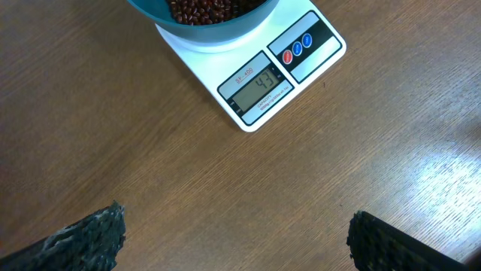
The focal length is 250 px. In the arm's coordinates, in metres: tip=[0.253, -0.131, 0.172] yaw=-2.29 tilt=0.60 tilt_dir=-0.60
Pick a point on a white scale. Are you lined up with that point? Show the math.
White scale: at (254, 70)
Where the gripper would land if it went straight down: (252, 189)
Gap right in the image ≈ 0.002 m
Gap up in the image ≈ 0.130 m
Image right, in the arm's axes = (cos(yaw), sin(yaw)) = (cos(-2.29), sin(-2.29)) = (-0.659, -0.752)
Image up, in the arm's axes = (-sin(yaw), cos(yaw)) = (0.752, -0.659)
Move = gap right × image right + gap up × image up = 0.002 × (-0.659, -0.752) + 0.130 × (0.752, -0.659) = (0.096, -0.087) m
New position = tip + move = (0.253, -0.131) + (0.096, -0.087) = (0.349, -0.218) m
Length of the move = √(0.096² + (-0.087)²) = 0.130 m
Lined up (within 0.02 m)? 0.130 ≥ 0.02, so no
